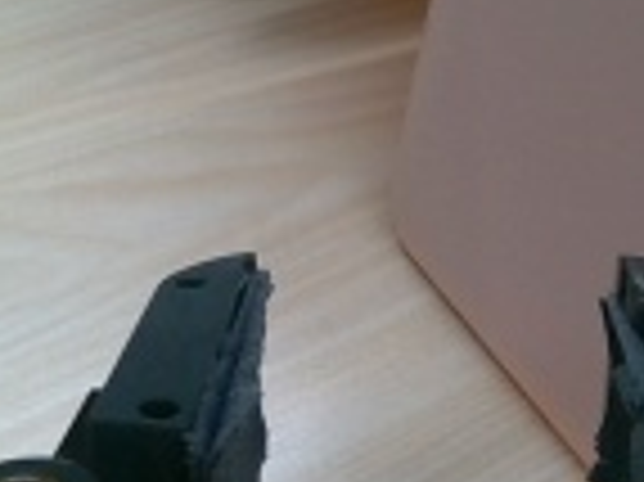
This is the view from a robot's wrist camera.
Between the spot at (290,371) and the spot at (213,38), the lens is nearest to the spot at (290,371).
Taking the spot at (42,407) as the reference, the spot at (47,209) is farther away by 38 millimeters.
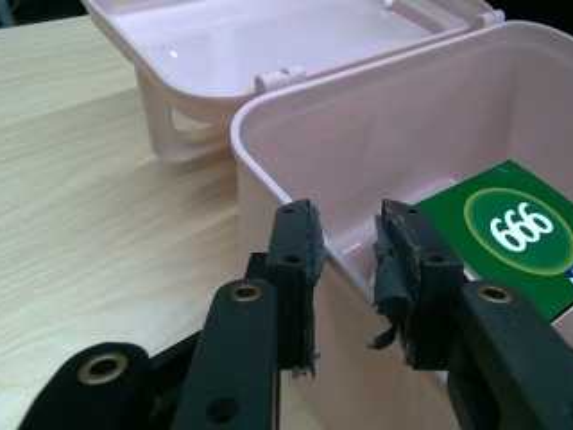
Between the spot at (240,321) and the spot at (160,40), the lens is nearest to the spot at (240,321).
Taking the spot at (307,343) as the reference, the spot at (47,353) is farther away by 131 millimeters.
